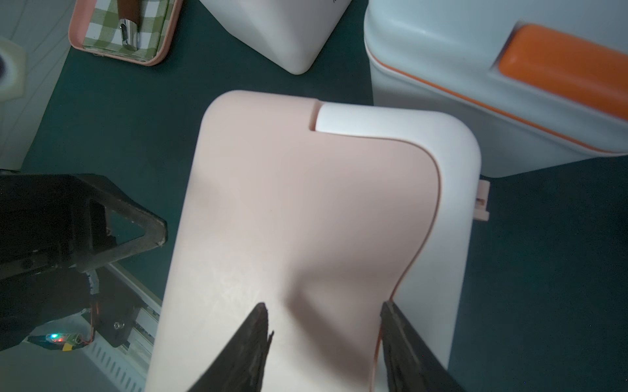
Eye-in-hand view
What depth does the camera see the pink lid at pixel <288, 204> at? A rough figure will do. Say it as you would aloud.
Five inches

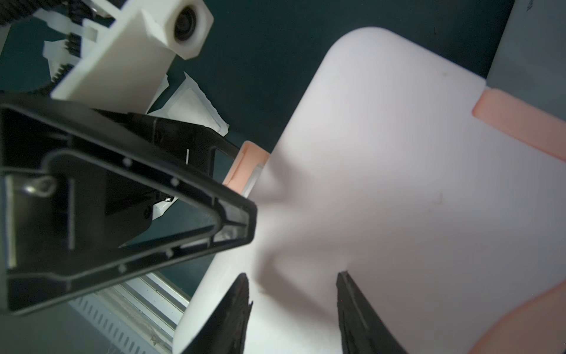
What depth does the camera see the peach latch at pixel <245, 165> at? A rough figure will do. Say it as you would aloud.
Six inches

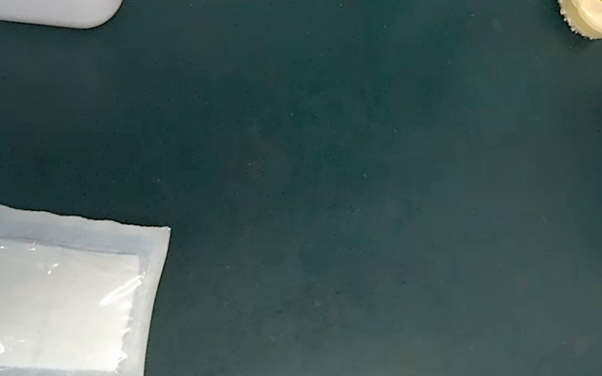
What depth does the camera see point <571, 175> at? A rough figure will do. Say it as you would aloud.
Fifteen inches

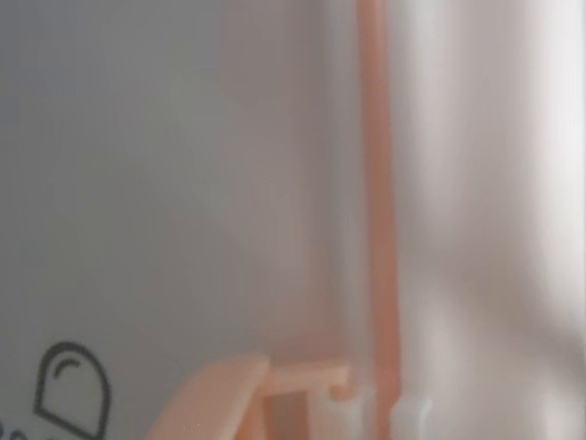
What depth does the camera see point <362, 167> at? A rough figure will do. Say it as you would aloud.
Three inches

